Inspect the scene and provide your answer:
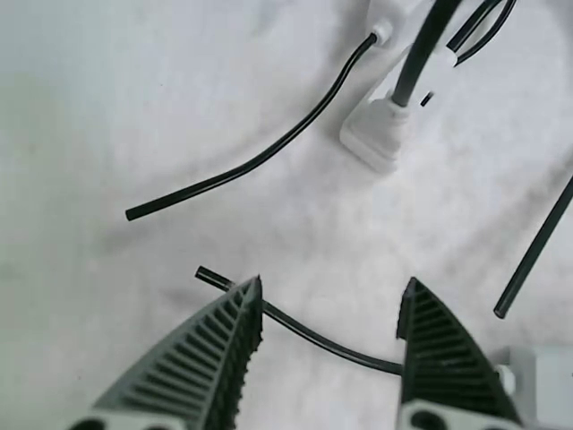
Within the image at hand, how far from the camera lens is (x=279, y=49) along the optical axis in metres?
0.189

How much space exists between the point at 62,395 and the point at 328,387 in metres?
0.105

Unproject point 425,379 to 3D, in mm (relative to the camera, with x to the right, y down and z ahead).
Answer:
(29, 35, 86)

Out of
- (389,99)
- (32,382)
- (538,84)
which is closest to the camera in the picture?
(389,99)

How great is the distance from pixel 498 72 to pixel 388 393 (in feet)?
0.499

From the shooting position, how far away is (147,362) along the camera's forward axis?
8.9 centimetres

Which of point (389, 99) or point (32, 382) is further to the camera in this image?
point (32, 382)

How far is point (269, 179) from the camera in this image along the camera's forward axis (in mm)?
177

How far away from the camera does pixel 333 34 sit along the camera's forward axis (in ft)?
0.624

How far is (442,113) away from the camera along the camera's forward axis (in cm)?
18.5

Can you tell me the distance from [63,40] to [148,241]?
0.104 m

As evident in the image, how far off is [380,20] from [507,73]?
0.067 m

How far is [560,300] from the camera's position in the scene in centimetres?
17.1

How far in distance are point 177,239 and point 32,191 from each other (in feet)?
0.218

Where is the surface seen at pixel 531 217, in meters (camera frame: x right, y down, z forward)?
(0.106, 0.001, 0.177)

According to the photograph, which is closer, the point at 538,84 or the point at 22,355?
the point at 22,355

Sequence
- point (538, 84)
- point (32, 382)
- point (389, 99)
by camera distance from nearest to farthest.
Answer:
1. point (389, 99)
2. point (32, 382)
3. point (538, 84)

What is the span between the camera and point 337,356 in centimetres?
16.4

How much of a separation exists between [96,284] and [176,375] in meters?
0.098

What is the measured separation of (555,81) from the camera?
0.189m

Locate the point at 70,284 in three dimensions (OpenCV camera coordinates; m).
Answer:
(-0.089, 0.028, 0.167)

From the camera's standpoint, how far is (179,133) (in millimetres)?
180
